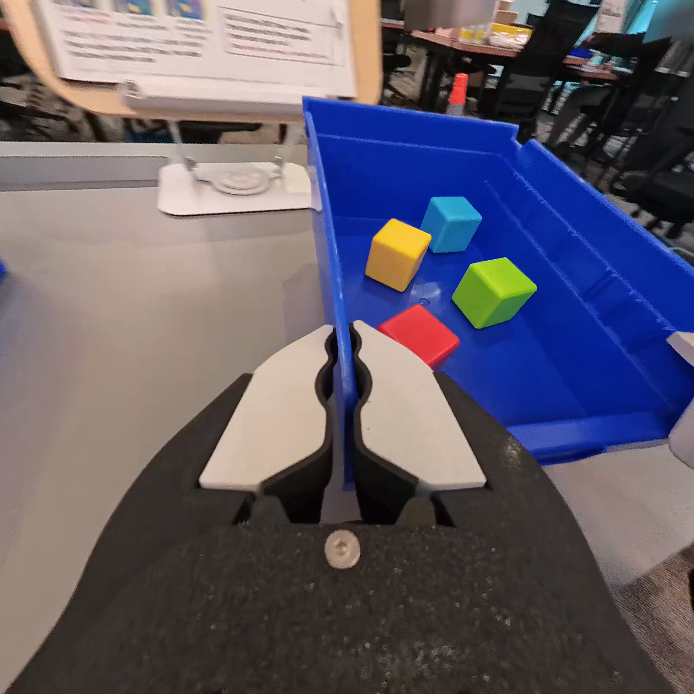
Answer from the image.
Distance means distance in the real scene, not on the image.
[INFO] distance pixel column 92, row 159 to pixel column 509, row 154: 594 millimetres
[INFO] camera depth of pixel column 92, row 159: 457 millimetres
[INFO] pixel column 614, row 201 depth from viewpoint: 2519 millimetres
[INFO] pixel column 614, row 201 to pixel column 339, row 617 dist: 3632 millimetres
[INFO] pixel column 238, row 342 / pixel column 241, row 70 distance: 281 millimetres
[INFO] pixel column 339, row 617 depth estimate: 42 millimetres
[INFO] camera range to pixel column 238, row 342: 262 millimetres
